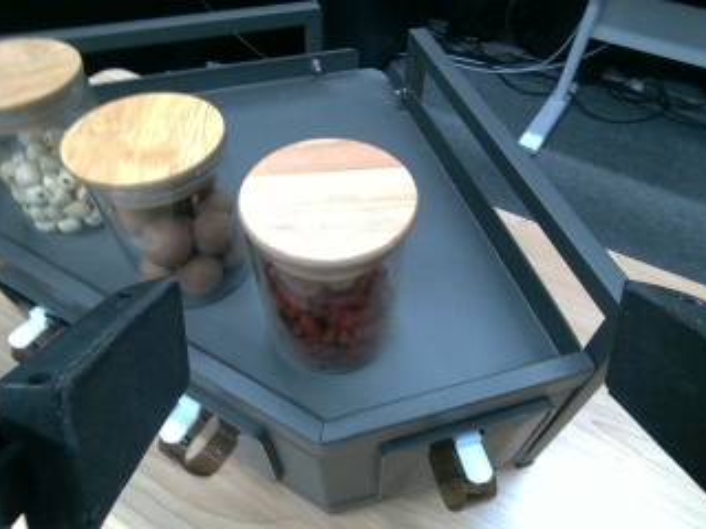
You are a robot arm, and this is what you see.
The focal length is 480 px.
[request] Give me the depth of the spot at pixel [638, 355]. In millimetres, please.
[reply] 85
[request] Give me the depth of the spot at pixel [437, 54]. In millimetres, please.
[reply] 300
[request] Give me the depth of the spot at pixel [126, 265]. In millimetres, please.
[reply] 257
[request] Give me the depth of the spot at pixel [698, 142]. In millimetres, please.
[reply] 1518
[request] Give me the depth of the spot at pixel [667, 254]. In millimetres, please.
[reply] 1199
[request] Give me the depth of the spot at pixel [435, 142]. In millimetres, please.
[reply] 316
